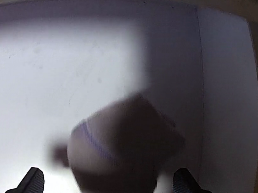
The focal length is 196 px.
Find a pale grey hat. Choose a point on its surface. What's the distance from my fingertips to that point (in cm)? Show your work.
Where the fingertips would meet: at (108, 169), depth ≈ 12.9 cm
Pale grey hat: at (118, 164), depth ≈ 15.8 cm
Ahead = object depth - fingertip depth = 15.8 - 12.9 = 2.9 cm
Right of the fingertips ≈ 0.8 cm
Down from the fingertips ≈ 0.5 cm
Distance = sqrt(ahead^2 + right^2 + down^2) = sqrt(2.9^2 + 0.8^2 + 0.5^2) = 3.0 cm
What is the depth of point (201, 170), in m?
0.150
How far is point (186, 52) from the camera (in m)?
0.168
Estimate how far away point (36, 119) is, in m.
0.165
